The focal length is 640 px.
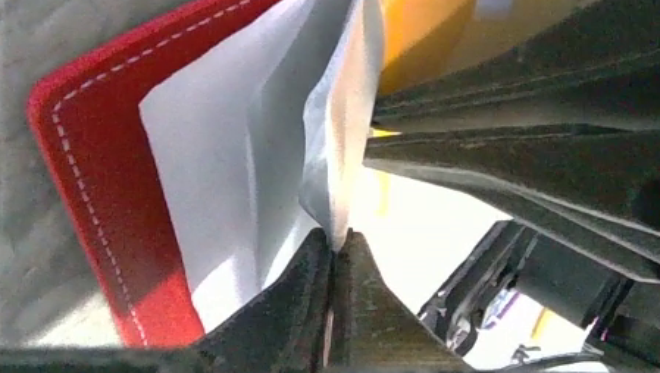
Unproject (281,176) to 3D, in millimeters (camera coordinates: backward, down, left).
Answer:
(-143, -2, 11)

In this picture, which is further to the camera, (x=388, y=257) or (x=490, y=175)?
(x=388, y=257)

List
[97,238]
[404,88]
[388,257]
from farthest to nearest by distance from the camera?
[388,257] > [404,88] > [97,238]

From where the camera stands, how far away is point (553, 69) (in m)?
0.11

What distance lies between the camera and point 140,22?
0.352 feet

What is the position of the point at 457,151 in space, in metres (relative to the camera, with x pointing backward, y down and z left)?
(-0.129, -0.007, -0.026)

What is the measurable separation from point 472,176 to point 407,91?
0.03m

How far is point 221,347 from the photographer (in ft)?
0.27

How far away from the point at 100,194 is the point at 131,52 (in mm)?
26

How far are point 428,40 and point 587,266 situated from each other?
294 mm

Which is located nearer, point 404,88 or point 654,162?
point 654,162

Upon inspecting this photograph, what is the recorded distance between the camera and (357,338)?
83 millimetres

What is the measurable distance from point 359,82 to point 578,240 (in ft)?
0.21

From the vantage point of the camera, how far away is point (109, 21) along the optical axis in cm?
10.3

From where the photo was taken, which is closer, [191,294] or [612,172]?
[612,172]

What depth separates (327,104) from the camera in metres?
0.12

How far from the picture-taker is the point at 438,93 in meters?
0.14

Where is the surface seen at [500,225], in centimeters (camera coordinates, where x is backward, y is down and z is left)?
(-38.4, 2.4, -10.5)

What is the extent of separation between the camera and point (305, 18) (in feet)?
0.43

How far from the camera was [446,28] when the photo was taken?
0.14 m

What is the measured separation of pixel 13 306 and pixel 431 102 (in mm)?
90

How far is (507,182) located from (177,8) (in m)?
0.07

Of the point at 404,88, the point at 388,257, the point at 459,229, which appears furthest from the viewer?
the point at 459,229
